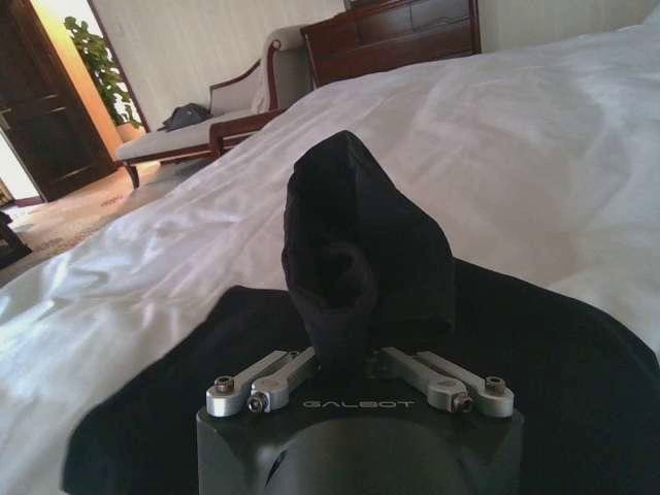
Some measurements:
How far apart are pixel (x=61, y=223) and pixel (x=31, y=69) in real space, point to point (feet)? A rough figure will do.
6 feet
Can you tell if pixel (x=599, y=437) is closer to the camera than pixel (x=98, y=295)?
yes
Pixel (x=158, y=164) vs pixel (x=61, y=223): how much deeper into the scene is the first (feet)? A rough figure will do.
3 feet
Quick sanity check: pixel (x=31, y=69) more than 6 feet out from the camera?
yes
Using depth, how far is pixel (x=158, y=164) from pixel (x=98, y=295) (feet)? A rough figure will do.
14 feet
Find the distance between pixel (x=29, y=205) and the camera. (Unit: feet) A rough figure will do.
14 feet
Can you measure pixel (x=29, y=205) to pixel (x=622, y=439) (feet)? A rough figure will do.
17 feet
